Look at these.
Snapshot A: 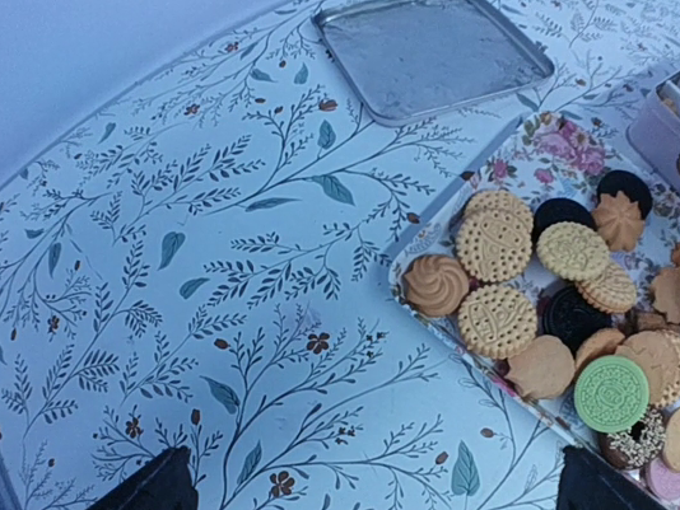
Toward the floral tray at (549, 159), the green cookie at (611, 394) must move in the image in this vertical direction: up.
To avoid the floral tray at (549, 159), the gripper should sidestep left.
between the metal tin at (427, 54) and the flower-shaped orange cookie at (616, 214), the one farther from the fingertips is the metal tin.
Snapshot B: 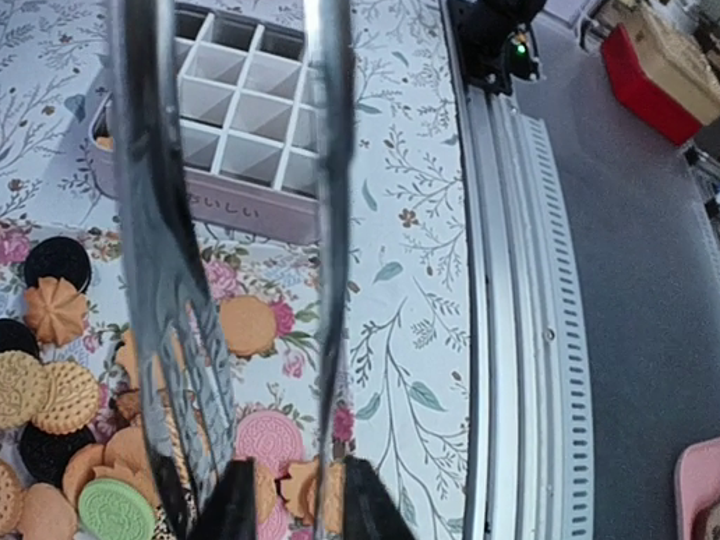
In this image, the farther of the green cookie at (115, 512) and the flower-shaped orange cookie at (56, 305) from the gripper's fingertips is the flower-shaped orange cookie.
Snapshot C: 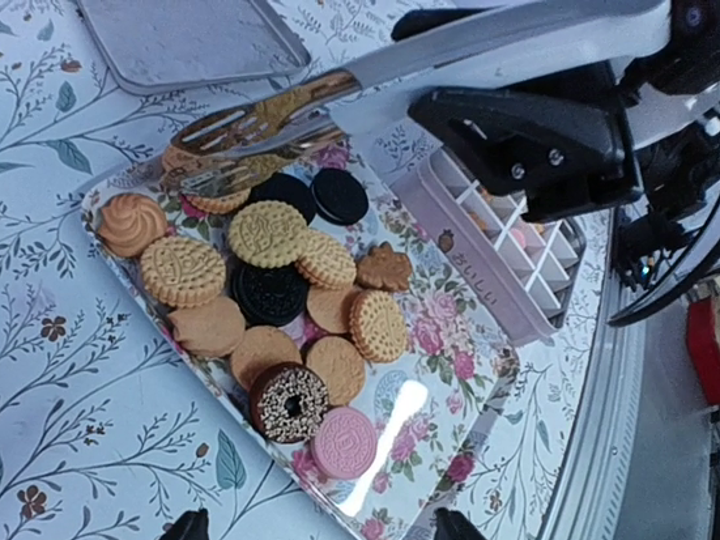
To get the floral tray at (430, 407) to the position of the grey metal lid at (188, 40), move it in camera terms 19 centimetres to the left, 30 centimetres up and 2 centimetres forward.
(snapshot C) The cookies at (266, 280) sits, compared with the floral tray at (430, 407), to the left in the photo.
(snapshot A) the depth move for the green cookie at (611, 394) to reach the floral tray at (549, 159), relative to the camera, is farther
